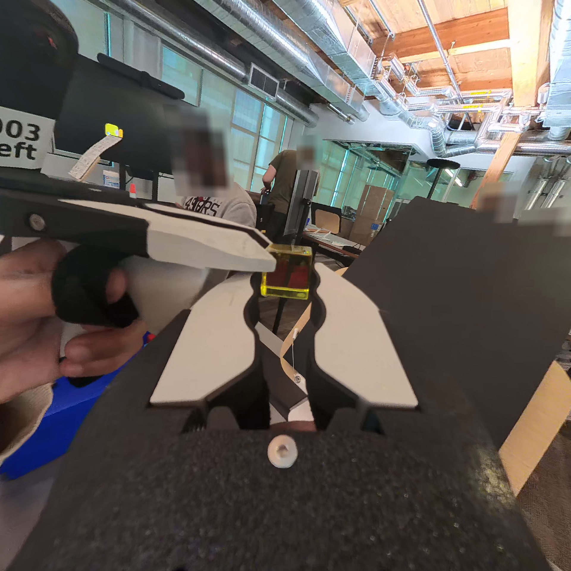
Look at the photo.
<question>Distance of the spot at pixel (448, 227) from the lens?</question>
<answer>About 0.44 m.</answer>
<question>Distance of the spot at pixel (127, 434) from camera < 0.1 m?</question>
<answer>yes</answer>
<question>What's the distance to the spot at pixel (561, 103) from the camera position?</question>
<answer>The camera is 2.58 m from the spot at pixel (561, 103).</answer>
